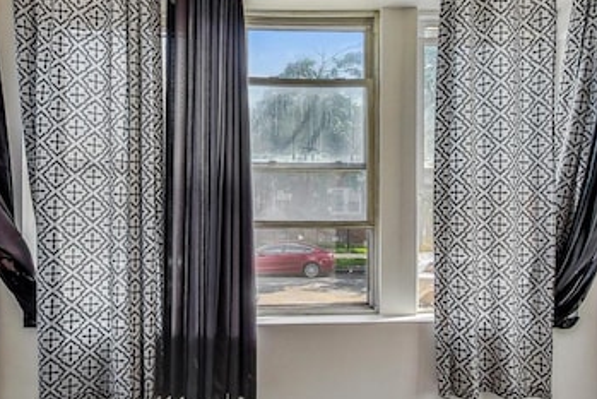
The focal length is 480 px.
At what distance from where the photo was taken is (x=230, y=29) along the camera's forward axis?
2234 mm

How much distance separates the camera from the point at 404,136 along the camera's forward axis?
248 centimetres

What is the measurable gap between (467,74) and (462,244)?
0.80 metres

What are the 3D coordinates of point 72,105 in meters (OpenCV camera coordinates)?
(-1.03, -0.43, 2.22)

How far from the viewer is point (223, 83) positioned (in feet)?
7.30

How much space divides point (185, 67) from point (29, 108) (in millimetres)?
733

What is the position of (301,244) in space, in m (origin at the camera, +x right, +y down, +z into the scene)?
(0.02, 0.24, 2.56)

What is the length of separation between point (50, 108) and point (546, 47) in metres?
2.31

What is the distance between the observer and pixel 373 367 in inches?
94.8

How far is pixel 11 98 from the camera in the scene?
2357 millimetres

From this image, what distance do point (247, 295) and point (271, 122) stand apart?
0.90 m

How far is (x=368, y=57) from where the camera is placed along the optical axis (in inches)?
101

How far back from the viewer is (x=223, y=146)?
87.7 inches

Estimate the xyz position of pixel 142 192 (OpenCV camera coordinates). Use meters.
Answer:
(-0.70, -0.03, 2.19)

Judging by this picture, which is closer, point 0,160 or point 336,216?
point 0,160

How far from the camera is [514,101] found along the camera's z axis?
226cm

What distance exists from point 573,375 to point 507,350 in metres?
0.48

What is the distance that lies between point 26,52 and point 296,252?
1596 mm

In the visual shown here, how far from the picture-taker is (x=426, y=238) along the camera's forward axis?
2530mm

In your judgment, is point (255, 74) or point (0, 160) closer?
point (0, 160)
